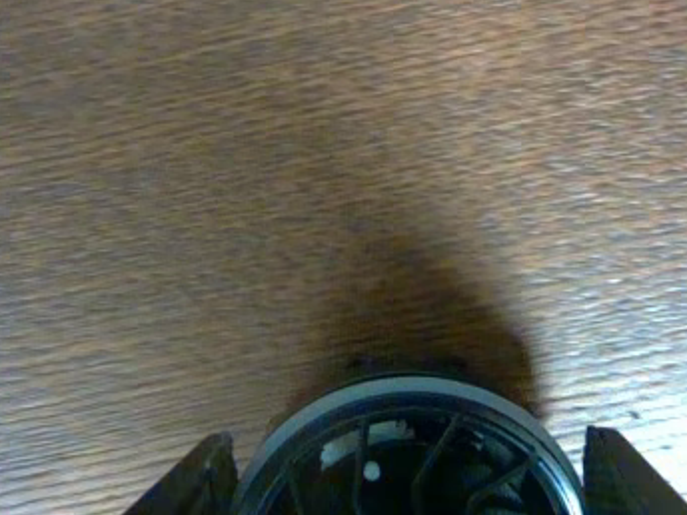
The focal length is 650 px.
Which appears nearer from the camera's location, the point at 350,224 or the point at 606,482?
the point at 606,482

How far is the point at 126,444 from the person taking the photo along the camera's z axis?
116 millimetres

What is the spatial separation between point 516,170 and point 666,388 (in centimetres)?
4.4

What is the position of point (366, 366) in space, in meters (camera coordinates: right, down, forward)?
(0.004, 0.018, 0.110)

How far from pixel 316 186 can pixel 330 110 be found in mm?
13

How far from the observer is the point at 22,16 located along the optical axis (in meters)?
0.109

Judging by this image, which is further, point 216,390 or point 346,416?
point 216,390

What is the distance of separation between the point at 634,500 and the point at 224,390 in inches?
2.71

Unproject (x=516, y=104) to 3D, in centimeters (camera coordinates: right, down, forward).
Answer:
(2.8, -2.5, 10.3)

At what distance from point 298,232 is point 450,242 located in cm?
2.5

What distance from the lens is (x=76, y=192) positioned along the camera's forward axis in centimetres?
11.2

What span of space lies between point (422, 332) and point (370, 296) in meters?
0.011

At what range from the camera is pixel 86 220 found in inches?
4.41

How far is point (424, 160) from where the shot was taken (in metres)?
0.105

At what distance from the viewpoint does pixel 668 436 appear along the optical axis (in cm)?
10.6

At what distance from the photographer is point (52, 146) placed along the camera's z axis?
111mm

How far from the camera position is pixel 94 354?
0.114 metres

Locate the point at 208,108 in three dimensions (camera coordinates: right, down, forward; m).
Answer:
(-0.022, -0.025, 0.108)

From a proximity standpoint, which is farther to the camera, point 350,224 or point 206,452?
point 350,224

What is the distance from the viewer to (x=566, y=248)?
10.5 centimetres

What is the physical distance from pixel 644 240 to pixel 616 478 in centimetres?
4.7
